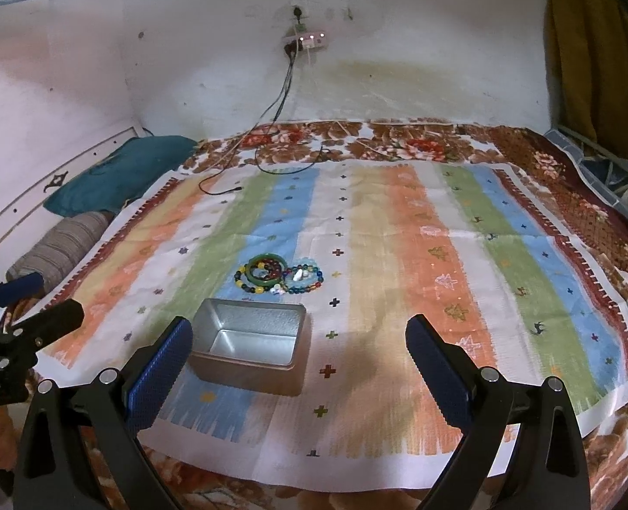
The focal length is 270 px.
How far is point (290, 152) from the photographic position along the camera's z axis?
95.1 cm

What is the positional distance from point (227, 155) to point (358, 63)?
65.6cm

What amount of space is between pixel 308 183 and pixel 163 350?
27.75 inches

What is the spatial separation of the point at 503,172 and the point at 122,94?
1779mm

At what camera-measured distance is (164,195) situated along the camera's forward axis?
82.2cm

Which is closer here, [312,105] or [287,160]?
[287,160]

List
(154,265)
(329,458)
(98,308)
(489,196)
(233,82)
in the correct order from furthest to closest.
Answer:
(233,82), (489,196), (154,265), (98,308), (329,458)

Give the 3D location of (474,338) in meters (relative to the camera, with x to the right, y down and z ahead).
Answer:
(0.225, 0.117, 0.313)

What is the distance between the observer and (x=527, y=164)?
0.73m

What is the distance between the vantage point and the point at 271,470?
0.20 meters

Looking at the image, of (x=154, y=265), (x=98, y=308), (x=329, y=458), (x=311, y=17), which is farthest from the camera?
(x=311, y=17)

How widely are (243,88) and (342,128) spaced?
18.70 inches

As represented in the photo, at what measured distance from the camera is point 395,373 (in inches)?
11.50

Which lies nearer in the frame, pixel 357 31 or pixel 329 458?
pixel 329 458

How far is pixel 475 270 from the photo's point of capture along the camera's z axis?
0.42 m

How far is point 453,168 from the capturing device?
746 mm

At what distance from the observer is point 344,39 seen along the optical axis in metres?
0.80

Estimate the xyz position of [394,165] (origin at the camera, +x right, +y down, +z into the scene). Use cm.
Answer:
(25.9, -28.4, 79.7)

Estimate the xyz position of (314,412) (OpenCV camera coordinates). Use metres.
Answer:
(0.001, 0.174, 0.260)

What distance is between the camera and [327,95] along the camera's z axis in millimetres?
964

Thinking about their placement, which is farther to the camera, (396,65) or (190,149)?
(190,149)

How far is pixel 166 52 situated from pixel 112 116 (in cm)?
42.4

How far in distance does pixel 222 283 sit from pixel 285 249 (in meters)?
0.14
